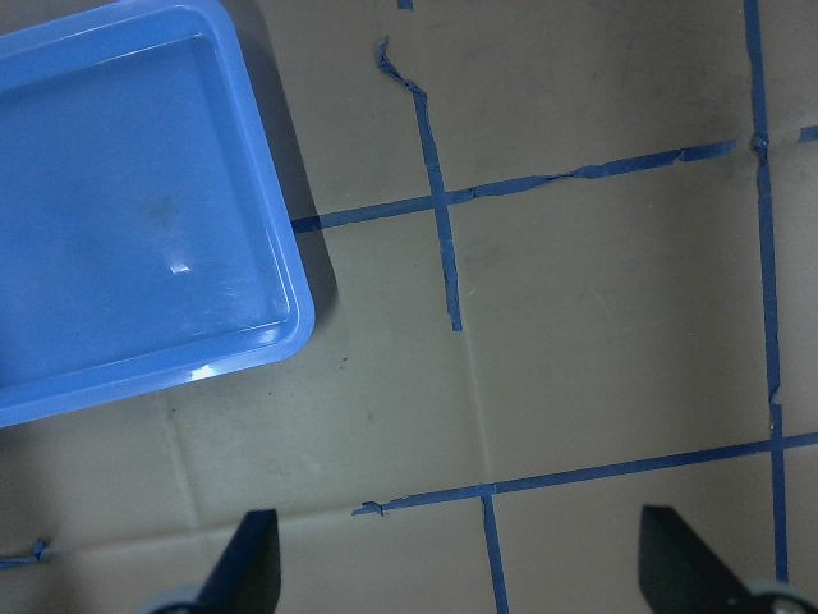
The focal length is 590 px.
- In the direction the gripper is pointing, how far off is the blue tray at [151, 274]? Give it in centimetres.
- The axial distance from the jaws to the blue tray at [151, 274] is 30.5 cm.
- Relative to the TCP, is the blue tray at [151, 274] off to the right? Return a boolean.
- False
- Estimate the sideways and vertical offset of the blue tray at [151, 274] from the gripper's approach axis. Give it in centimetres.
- To center the blue tray at [151, 274] on the tool axis, the gripper moves 21.5 cm left and 5.6 cm up.
